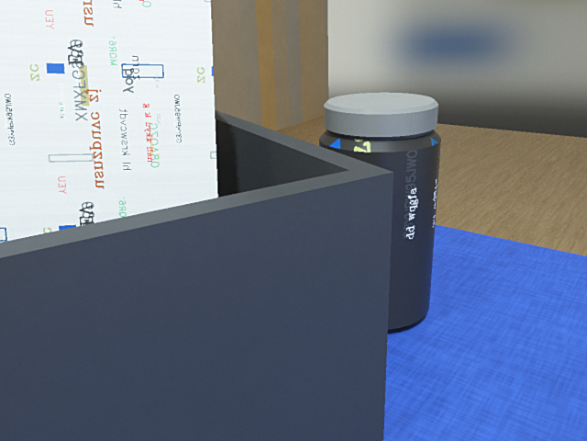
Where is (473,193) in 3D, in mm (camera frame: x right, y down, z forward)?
(982, -147, 2883)

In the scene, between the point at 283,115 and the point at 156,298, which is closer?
the point at 156,298

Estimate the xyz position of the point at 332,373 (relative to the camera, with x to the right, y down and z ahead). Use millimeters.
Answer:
(15, 58, 200)

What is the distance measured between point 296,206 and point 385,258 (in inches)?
1.84

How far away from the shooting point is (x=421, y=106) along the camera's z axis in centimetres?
26.1

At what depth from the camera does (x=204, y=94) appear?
8.01 inches

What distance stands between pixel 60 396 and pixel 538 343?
9.68 inches

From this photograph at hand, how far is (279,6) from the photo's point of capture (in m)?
4.31

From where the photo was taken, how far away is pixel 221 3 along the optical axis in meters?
3.79

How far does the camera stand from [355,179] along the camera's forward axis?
7.01 inches

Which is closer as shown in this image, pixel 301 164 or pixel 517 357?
pixel 301 164

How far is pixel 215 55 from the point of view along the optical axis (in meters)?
3.85

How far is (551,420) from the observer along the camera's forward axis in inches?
9.30

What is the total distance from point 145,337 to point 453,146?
3935 mm

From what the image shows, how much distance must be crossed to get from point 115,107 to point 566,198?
295.9 centimetres

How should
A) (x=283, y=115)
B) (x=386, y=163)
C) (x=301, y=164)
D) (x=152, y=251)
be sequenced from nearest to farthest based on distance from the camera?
(x=152, y=251) < (x=301, y=164) < (x=386, y=163) < (x=283, y=115)

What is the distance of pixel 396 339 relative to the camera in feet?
0.98

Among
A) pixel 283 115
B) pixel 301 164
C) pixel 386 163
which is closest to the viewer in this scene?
pixel 301 164

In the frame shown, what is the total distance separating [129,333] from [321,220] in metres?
0.07

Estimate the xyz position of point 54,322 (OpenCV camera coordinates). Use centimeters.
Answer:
(-6.3, 2.7, 14.0)

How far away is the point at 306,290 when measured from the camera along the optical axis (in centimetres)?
18.1

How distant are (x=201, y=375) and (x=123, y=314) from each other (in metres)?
0.04
